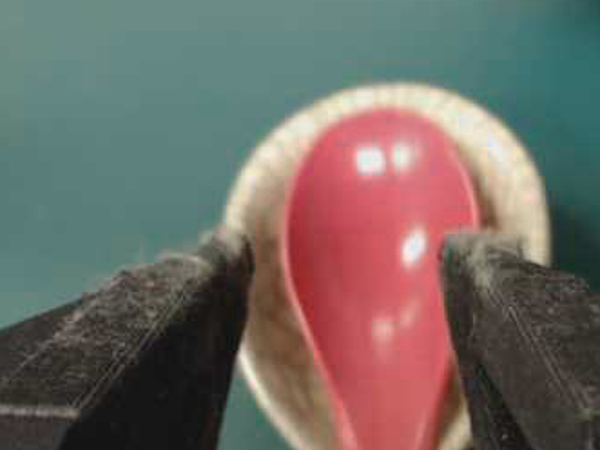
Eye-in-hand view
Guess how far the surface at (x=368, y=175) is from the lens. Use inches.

The camera is 9.9 inches from the surface at (x=368, y=175).

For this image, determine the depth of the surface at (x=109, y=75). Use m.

Close to 0.311 metres.

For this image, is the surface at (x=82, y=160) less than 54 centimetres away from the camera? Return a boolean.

true

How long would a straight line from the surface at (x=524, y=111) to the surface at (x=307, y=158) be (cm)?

roughly 6.3 centimetres

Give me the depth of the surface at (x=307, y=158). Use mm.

Approximately 250 millimetres.

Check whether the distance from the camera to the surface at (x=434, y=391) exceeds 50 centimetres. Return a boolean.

false

